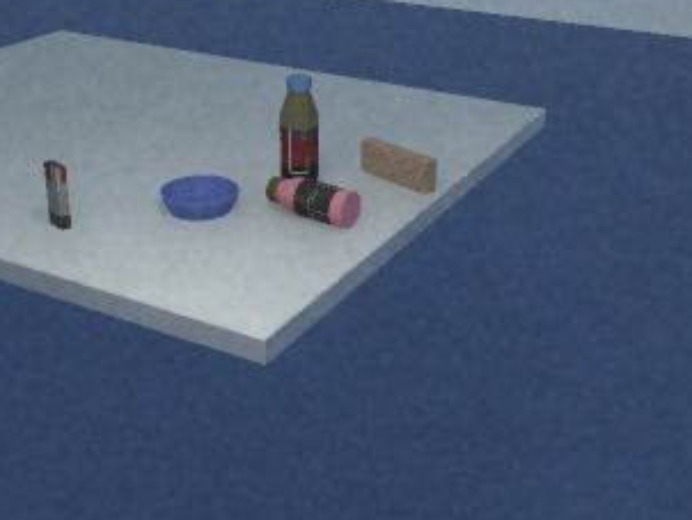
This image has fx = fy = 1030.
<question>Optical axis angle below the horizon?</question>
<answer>26 degrees.</answer>
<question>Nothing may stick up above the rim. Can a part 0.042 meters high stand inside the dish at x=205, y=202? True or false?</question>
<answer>False.</answer>
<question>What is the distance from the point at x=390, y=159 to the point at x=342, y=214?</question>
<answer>0.169 meters.</answer>
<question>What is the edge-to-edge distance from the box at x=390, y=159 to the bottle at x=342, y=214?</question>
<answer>0.115 meters.</answer>
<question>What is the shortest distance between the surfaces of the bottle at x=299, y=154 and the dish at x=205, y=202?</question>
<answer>0.061 meters.</answer>
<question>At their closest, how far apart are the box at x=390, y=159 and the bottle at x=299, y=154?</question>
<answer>0.080 meters.</answer>
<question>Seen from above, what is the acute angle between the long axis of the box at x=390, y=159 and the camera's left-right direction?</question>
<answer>46 degrees.</answer>
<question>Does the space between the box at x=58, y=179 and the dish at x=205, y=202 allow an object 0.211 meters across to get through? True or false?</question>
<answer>False.</answer>
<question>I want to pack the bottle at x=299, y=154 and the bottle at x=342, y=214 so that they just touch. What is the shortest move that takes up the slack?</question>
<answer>0.020 meters.</answer>
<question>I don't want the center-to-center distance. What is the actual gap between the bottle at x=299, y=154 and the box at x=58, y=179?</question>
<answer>0.260 meters.</answer>
